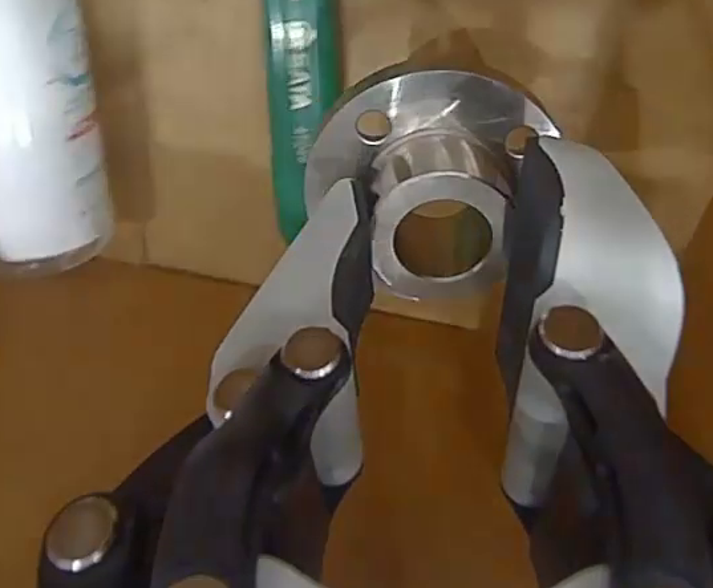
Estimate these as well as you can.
Distance from camera: which is greater, the wrench near [299, 25] or the metal flange near [418, 110]? -> the wrench
Estimate the distance that separates the wrench near [299, 25] and the metal flange near [418, 110]. Measure in mm. -> 51 mm
How far away does the spot at pixel [21, 434] sit from the point where this was shot, in mm? -> 184 mm
Distance of the spot at pixel [93, 202] relative to the spot at pixel [37, 29], in mm? -> 52 mm
Work out how far the spot at pixel [300, 171] is from the spot at pixel [545, 179]. Measure in mm. -> 94 mm
Which lies at the greater depth: the spot at pixel [153, 458] or the spot at pixel [93, 202]? -> the spot at pixel [93, 202]
Can you tell how far the spot at pixel [37, 29] is from the camera, in mm? -> 152 mm
